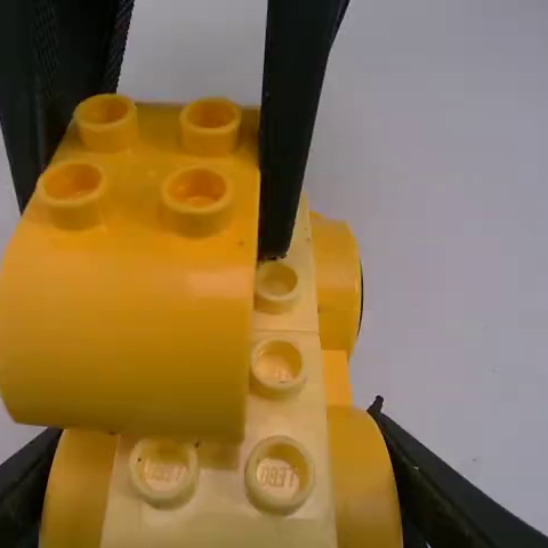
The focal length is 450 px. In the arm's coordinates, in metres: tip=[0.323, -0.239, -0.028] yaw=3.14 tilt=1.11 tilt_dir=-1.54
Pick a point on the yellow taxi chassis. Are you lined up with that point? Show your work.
Yellow taxi chassis: pixel (219, 518)
Where the gripper would land if lowered vertically: (219, 440)
Offset right in the image ≈ 0.002 m
Offset up in the image ≈ -0.020 m
Image right, in the arm's axes = (cos(yaw), sin(yaw)) = (cos(3.14), sin(3.14)) = (-1.000, 0.002)
Image up, in the arm's axes = (-sin(yaw), cos(yaw)) = (-0.002, -1.000)
Move = offset right × image right + offset up × image up = 0.002 × (-1.000, 0.002) + (-0.020) × (-0.002, -1.000) = (-0.002, 0.020) m
New position = tip + move = (0.323, -0.239) + (-0.002, 0.020) = (0.321, -0.219) m
Distance to move = √((-0.002)² + 0.020²) = 0.02010 m
Lined up (within 0.02 m)? 0.02010 ≥ 0.02, so no
